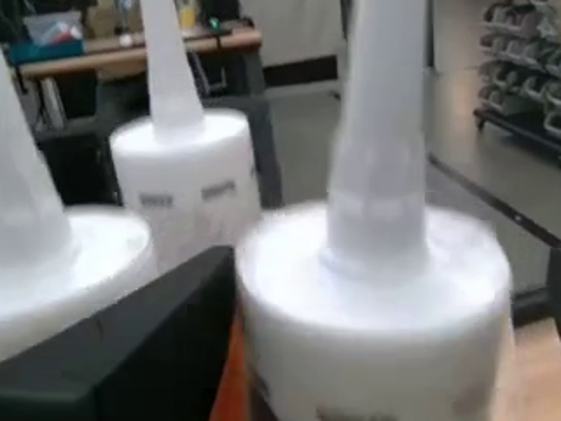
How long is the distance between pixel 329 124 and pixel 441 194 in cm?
144.4

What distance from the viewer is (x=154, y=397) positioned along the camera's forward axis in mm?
75

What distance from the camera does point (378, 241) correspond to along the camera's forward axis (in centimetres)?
9.0

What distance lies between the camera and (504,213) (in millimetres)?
2387

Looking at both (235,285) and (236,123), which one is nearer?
(235,285)

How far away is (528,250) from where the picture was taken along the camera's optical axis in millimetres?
2088

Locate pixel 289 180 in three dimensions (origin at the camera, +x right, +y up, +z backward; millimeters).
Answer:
(54, 161, -3041)

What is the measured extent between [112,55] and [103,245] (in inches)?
90.32

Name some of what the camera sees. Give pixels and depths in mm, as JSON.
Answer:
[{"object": "orange tube", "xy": [367, 320], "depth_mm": 85}]

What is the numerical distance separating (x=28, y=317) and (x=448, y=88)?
464.4cm

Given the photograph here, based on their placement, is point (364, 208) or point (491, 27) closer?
point (364, 208)

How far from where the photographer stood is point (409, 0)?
7.9cm

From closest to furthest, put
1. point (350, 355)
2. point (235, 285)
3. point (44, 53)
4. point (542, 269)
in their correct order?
point (350, 355), point (235, 285), point (542, 269), point (44, 53)

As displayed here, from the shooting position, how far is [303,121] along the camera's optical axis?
4.038 meters

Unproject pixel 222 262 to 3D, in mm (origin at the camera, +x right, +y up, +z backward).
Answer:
(-10, -9, -100)

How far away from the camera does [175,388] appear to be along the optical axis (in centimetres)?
8.2

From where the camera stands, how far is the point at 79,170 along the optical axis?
2.105 meters

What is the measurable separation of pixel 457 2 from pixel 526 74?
7.633 feet
